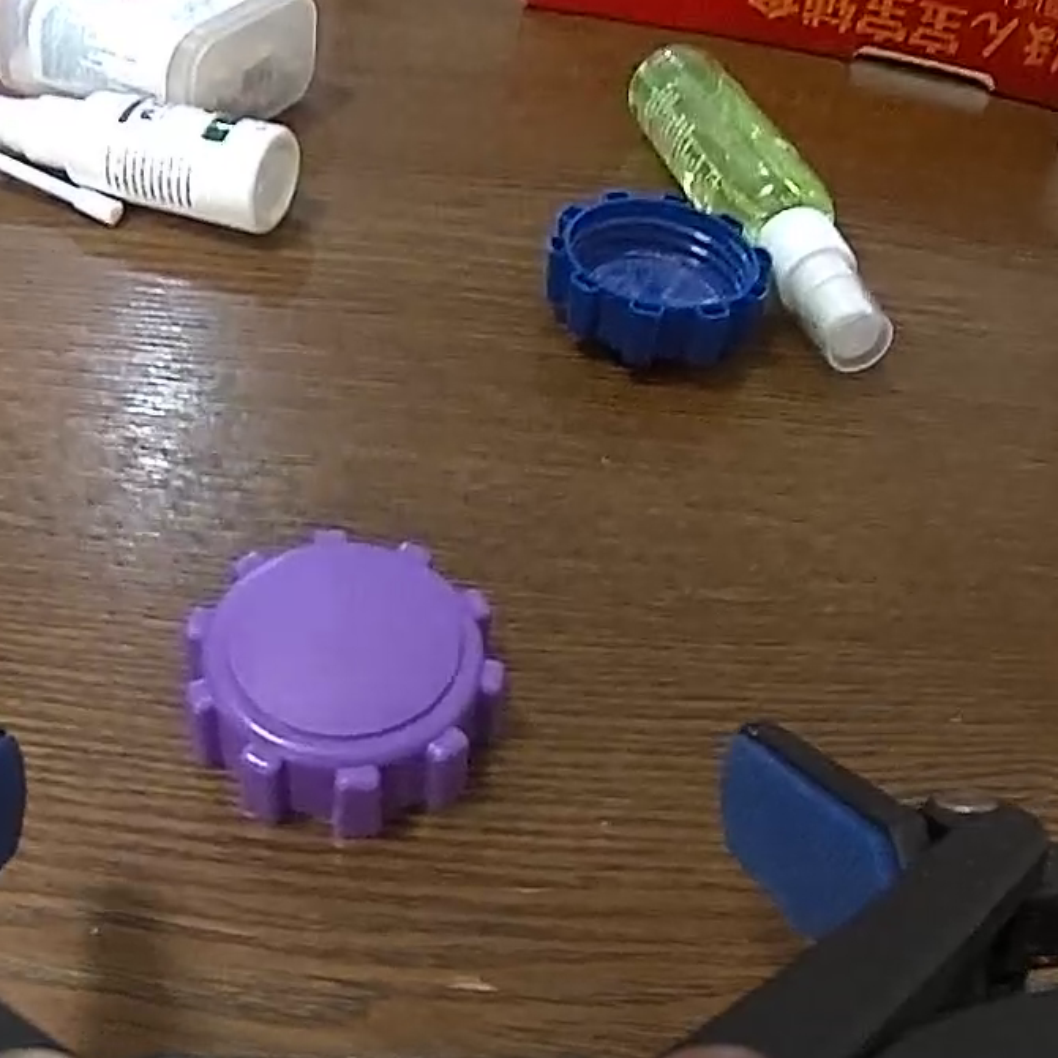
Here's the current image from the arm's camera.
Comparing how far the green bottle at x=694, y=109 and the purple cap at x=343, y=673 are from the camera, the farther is the green bottle.
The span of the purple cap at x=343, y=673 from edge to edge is 0.050 m.
